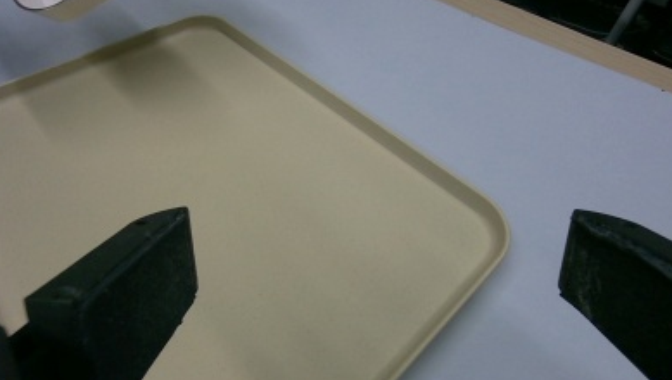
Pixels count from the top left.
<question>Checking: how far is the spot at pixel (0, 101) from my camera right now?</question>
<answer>Looks like 31.9cm.</answer>
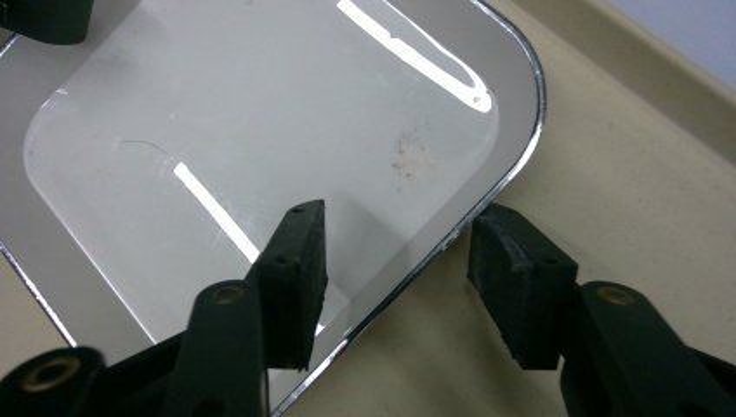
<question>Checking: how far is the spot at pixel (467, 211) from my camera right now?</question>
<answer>Looks like 11.2cm.</answer>
